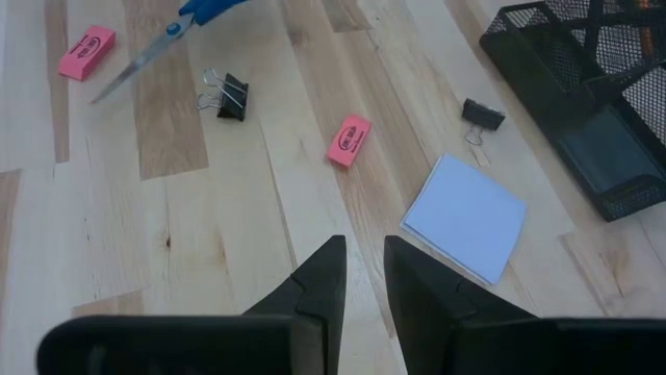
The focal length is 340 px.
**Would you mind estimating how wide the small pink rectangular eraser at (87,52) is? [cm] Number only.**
2

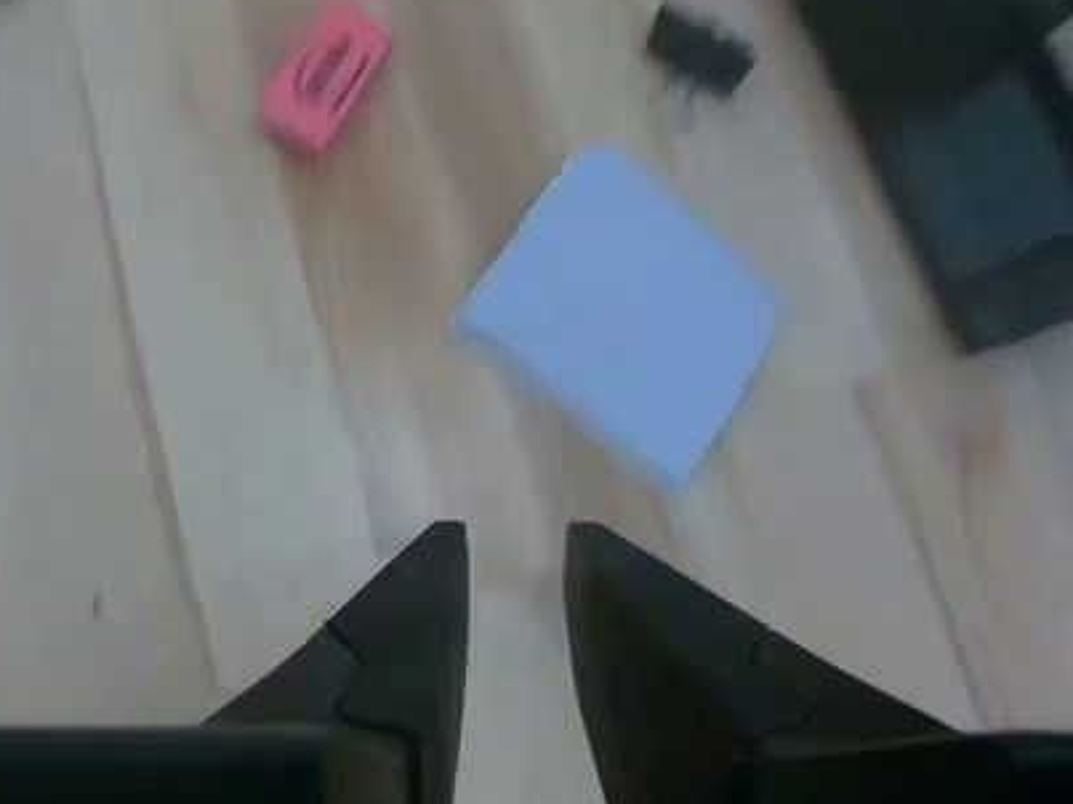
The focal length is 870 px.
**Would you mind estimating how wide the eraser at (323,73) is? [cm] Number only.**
2

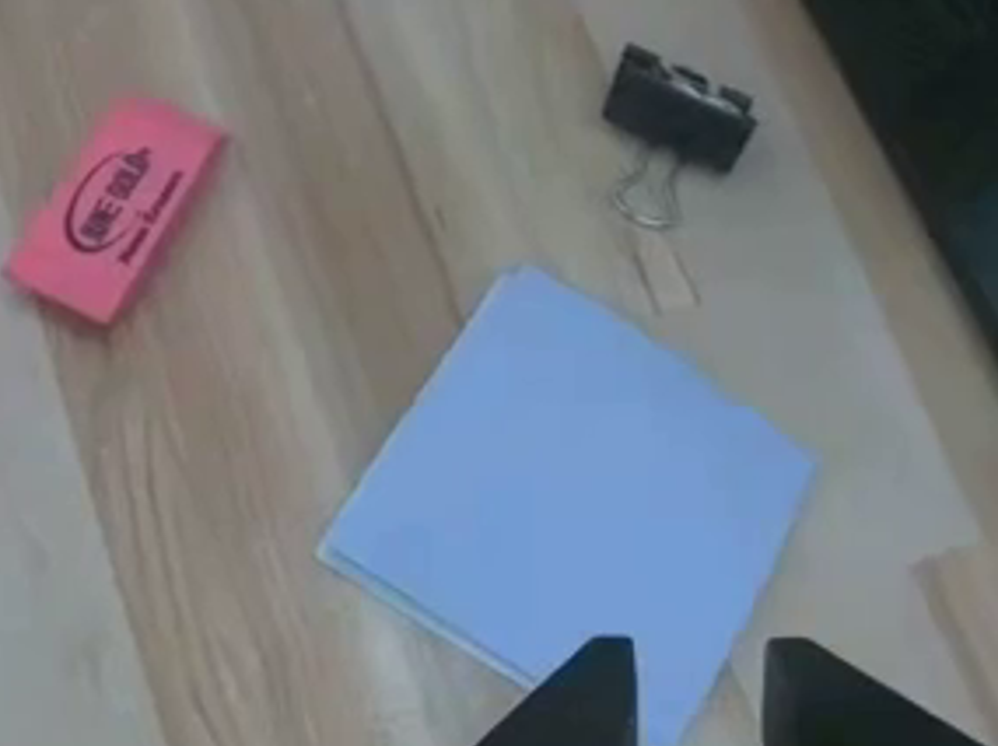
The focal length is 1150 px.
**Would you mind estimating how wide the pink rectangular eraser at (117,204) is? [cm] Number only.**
2

